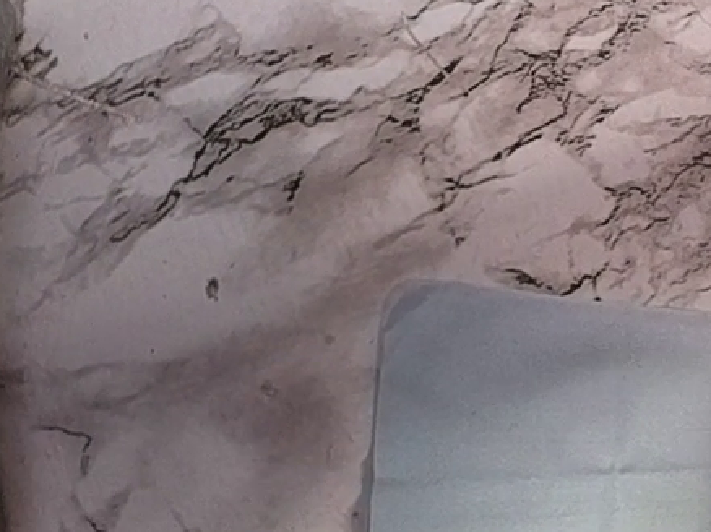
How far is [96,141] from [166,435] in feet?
0.257

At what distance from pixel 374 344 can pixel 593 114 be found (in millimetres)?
92

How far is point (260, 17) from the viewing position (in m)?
0.140

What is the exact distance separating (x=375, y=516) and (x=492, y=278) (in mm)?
68

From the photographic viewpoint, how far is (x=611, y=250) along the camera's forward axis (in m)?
0.143

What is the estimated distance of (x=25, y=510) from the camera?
4.74 inches

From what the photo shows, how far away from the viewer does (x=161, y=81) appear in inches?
5.34

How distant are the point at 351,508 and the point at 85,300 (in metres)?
0.086

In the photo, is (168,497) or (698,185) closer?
(168,497)

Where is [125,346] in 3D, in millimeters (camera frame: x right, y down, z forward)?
(-57, 20, 128)

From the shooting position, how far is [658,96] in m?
0.150

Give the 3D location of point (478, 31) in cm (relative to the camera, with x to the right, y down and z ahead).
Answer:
(3.5, -6.7, 14.5)

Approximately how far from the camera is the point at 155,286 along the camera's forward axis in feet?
0.427

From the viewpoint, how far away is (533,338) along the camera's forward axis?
13.8cm

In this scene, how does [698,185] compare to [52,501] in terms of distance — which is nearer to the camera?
[52,501]

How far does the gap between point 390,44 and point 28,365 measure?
130mm

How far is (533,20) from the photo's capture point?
0.485 ft

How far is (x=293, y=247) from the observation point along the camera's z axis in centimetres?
13.4

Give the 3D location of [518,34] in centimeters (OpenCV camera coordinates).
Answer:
(4.8, -6.8, 14.7)

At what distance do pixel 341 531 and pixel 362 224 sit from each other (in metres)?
0.078
